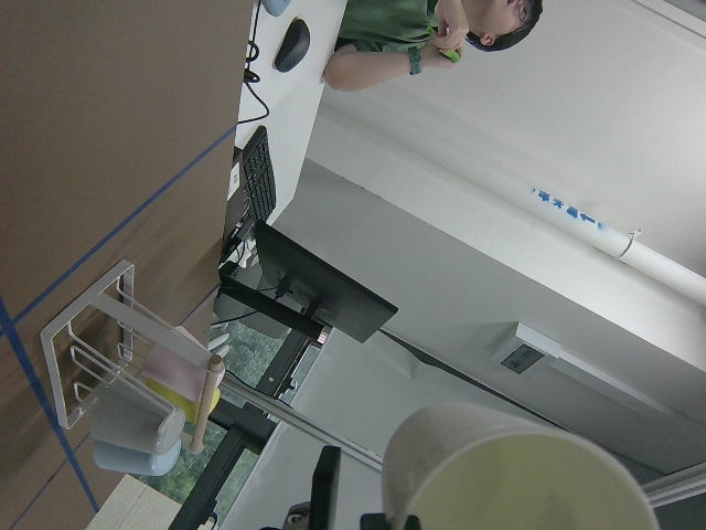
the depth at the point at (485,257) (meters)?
The image puts the point at (485,257) at a depth of 2.36 m.

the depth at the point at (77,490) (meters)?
The image puts the point at (77,490) at a depth of 0.89 m.

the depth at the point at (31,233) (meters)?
The image puts the point at (31,233) at a depth of 0.44 m.

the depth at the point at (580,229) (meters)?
The image puts the point at (580,229) at a depth of 2.42 m.

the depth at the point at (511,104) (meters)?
The image puts the point at (511,104) at a depth of 2.55 m.

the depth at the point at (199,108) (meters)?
The image puts the point at (199,108) at a depth of 0.61 m.

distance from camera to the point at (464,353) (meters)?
In camera coordinates, the point at (464,353) has a depth of 2.92 m.

